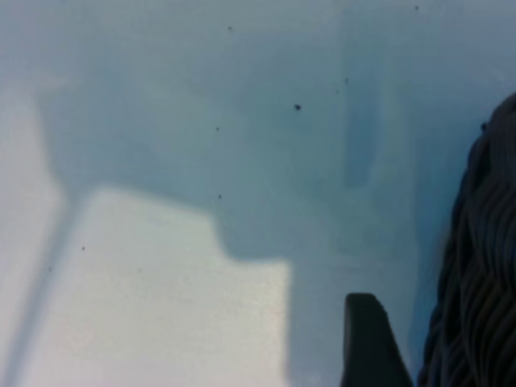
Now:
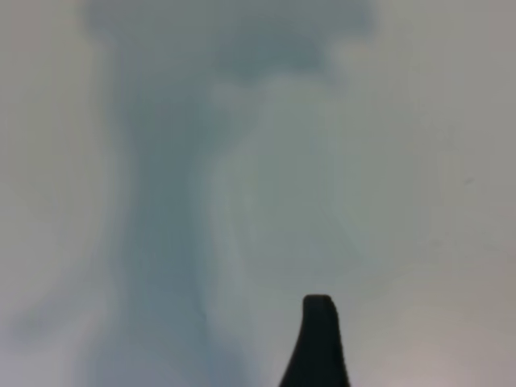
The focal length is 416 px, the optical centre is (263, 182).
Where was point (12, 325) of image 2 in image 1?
out of view
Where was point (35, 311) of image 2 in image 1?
out of view
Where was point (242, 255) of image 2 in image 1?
out of view
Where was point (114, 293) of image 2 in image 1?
out of view
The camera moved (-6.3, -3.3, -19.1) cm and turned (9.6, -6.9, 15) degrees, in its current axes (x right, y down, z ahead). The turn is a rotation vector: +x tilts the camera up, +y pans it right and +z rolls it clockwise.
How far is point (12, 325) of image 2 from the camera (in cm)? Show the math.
Same point in image 1: out of view, so can't triangulate
Depth by eye ≈ 27.3 cm
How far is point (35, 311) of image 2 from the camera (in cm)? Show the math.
Same point in image 1: out of view, so can't triangulate
Depth by eye ≈ 27.0 cm
